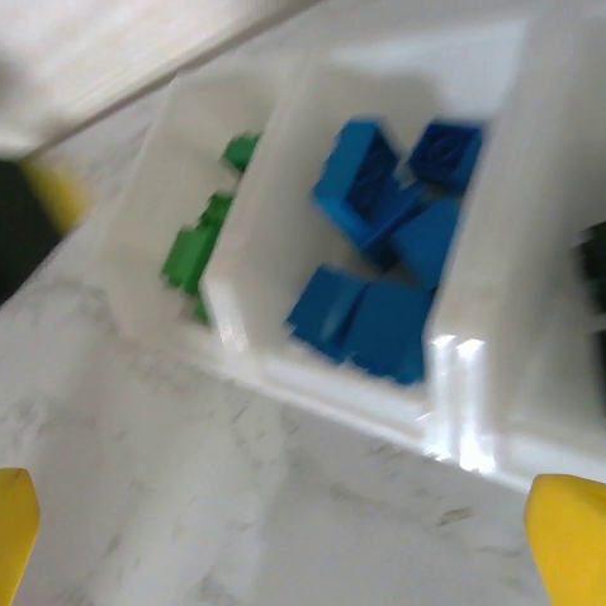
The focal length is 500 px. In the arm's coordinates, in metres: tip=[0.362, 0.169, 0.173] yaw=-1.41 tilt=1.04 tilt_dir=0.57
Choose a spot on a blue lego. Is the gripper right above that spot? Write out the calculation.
Blue lego: pixel (444, 156)
Spot straight below the gripper: (494, 538)
Gap right in the image ≈ 0.016 m (measured in the arm's xy plane; from this camera angle, the point appears left of the landing spot)
Gap up in the image ≈ 0.182 m
Image right, in the arm's axes = (cos(yaw), sin(yaw)) = (cos(-1.41), sin(-1.41)) = (0.160, -0.987)
Image up, in the arm's axes = (-sin(yaw), cos(yaw)) = (0.987, 0.160)
Move = gap right × image right + gap up × image up = 0.016 × (0.160, -0.987) + 0.182 × (0.987, 0.160) = (0.182, 0.013) m
New position = tip + move = (0.362, 0.169) + (0.182, 0.013) = (0.544, 0.182) m
Length of the move = √(0.182² + 0.013²) = 0.182 m
Lined up (within 0.02 m)? 0.182 ≥ 0.02, so no
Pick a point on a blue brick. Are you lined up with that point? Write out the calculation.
Blue brick: pixel (320, 320)
Spot straight below the gripper: (494, 538)
Gap right in the image ≈ -0.057 m
Gap up in the image ≈ 0.102 m
Image right, in the arm's axes = (cos(yaw), sin(yaw)) = (cos(-1.41), sin(-1.41)) = (0.160, -0.987)
Image up, in the arm's axes = (-sin(yaw), cos(yaw)) = (0.987, 0.160)
Move = gap right × image right + gap up × image up = -0.057 × (0.160, -0.987) + 0.102 × (0.987, 0.160) = (0.092, 0.073) m
New position = tip + move = (0.362, 0.169) + (0.092, 0.073) = (0.454, 0.242) m
Length of the move = √(0.092² + 0.073²) = 0.117 m
Lined up (within 0.02 m)? 0.117 ≥ 0.02, so no
